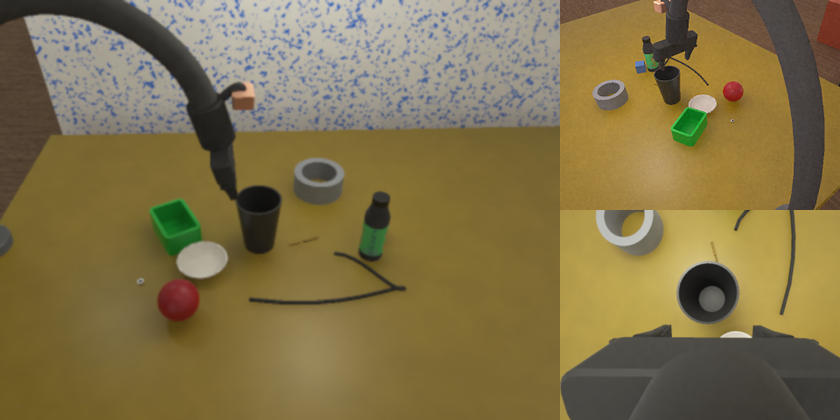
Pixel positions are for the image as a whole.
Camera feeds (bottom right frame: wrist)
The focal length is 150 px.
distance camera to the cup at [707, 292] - 12 in
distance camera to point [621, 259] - 13 in
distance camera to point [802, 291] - 11 in
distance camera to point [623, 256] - 13 in
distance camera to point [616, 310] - 13 in
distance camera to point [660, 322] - 13 in
